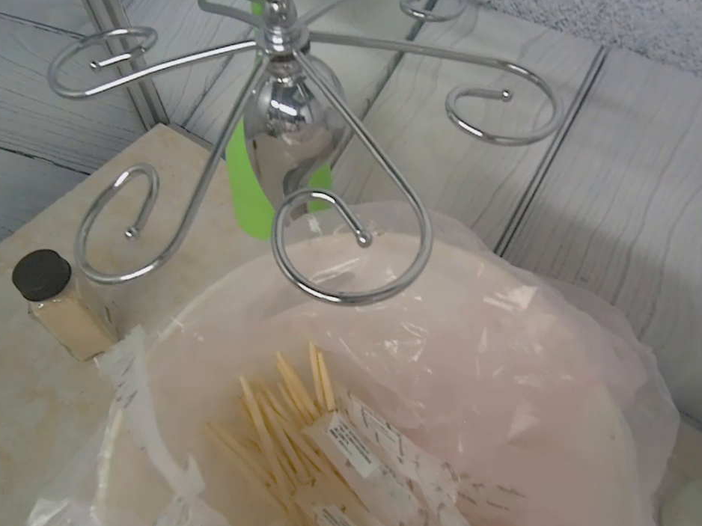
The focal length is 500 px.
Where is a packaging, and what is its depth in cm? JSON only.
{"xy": [510, 414], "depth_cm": 21.2}
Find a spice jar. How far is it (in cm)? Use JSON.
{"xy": [66, 308], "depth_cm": 42.2}
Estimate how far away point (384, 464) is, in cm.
24.6
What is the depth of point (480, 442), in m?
0.222
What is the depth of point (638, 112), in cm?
31.8
